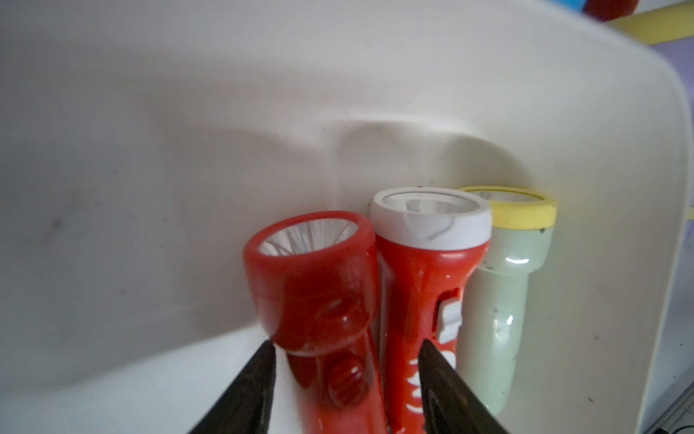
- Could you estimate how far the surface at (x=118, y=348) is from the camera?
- about 8.9 centimetres
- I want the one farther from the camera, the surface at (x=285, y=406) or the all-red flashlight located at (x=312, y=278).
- the surface at (x=285, y=406)
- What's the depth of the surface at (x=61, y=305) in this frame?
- about 8.1 centimetres
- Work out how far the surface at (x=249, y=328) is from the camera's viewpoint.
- about 10.7 centimetres
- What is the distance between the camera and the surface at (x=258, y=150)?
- about 9.5 centimetres
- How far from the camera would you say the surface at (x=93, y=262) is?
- about 8.2 centimetres
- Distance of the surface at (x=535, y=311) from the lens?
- about 13.5 centimetres
